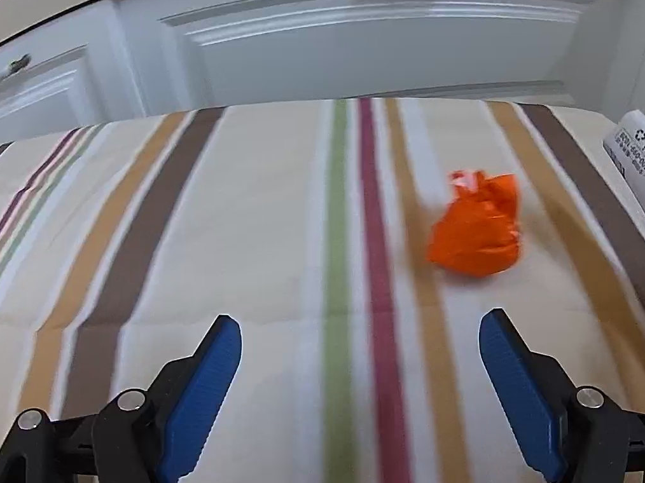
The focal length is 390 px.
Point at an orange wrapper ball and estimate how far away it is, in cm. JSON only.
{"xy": [475, 239], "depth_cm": 16.2}
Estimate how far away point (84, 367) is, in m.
0.142
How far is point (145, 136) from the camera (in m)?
0.296
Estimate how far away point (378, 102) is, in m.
0.314
